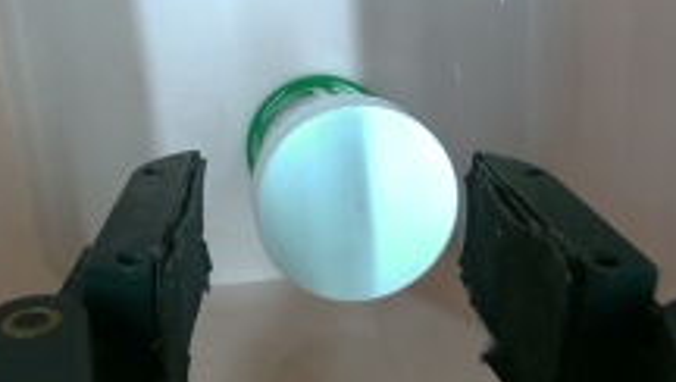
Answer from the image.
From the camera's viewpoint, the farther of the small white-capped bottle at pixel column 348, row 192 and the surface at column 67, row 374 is the small white-capped bottle at pixel column 348, row 192.
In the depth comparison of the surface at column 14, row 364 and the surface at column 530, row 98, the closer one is the surface at column 14, row 364.
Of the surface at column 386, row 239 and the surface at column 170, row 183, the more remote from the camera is the surface at column 386, row 239.
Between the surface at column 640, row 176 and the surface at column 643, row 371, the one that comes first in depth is the surface at column 643, row 371.
